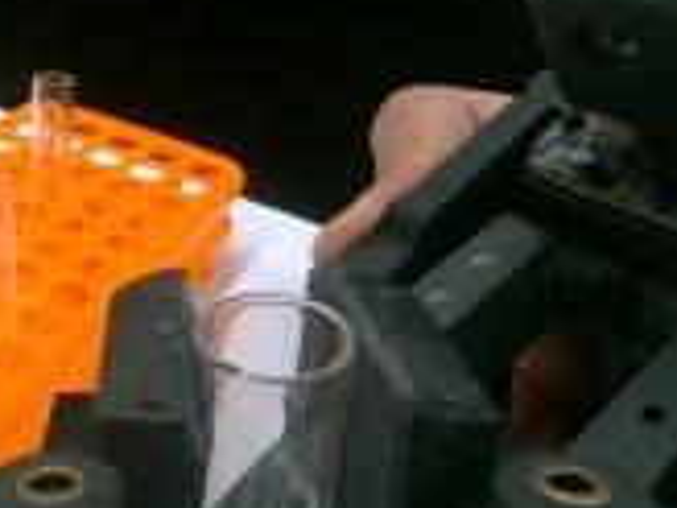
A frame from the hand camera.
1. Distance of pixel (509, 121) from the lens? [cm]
15.7 cm
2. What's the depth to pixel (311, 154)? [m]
1.126 m
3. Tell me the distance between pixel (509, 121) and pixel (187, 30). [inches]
41.0 in
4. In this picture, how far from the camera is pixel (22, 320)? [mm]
309 mm
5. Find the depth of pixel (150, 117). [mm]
1200 mm
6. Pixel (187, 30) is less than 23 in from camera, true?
no
